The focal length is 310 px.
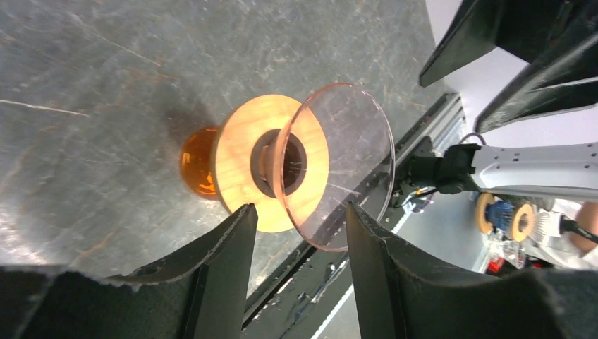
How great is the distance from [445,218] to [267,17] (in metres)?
0.653

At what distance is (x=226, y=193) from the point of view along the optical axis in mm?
235

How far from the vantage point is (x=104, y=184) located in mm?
302

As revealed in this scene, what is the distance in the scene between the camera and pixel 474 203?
0.906 meters

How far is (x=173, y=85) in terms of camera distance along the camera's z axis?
341 mm

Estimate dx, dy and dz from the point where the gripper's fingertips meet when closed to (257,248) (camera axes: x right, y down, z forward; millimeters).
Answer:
(-62, 91, 274)

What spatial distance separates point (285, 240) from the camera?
0.456 m

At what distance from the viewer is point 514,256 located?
97.0 cm

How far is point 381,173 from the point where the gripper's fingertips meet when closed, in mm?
119

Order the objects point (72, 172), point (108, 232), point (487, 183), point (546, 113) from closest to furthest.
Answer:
1. point (546, 113)
2. point (72, 172)
3. point (108, 232)
4. point (487, 183)

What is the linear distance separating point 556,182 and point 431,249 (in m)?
0.353

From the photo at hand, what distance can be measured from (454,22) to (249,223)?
0.711ft

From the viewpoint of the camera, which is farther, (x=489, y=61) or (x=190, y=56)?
(x=489, y=61)

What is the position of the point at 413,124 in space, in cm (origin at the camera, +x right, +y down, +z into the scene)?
(24.4, -10.1, 67.6)

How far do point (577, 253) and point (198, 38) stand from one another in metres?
1.649

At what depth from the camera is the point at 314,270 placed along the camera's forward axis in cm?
49.4

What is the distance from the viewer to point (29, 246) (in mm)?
268

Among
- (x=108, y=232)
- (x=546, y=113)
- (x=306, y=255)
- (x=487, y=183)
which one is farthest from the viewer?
(x=487, y=183)

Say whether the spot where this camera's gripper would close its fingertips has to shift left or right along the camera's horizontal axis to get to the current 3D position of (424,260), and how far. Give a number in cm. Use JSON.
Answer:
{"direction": "right", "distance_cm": 3.4}

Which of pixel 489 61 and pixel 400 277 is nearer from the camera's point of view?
pixel 400 277

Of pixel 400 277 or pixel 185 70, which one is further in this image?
pixel 185 70

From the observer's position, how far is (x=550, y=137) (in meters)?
0.726

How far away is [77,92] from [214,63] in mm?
147

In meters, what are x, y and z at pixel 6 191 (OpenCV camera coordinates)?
(-0.252, 0.018, 0.256)

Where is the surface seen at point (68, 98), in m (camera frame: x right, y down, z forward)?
(-0.219, -0.067, 0.280)

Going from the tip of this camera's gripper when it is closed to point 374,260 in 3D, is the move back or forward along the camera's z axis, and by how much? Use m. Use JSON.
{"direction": "back", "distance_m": 0.062}

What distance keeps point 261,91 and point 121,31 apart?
0.562ft
